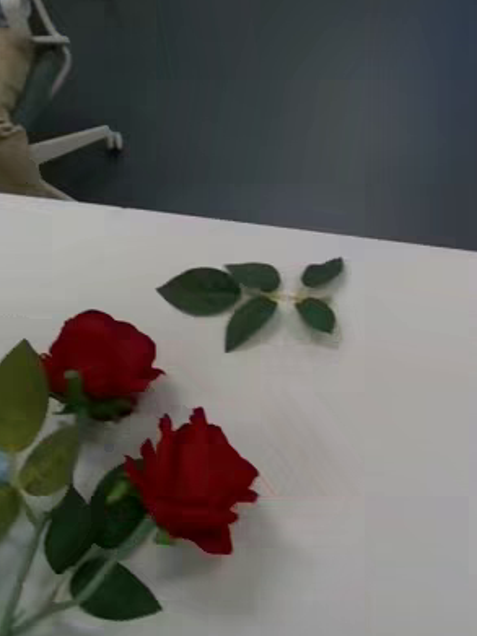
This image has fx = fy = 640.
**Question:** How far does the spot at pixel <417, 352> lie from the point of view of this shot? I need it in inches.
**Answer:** 18.7 in

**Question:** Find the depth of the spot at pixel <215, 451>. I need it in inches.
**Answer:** 14.6 in

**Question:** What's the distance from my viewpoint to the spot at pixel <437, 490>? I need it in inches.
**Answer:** 16.0 in

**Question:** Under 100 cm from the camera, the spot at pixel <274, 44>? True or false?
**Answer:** false

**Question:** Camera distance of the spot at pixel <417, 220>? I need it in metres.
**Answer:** 1.583 m

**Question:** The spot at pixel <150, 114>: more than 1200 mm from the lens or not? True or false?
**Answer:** true

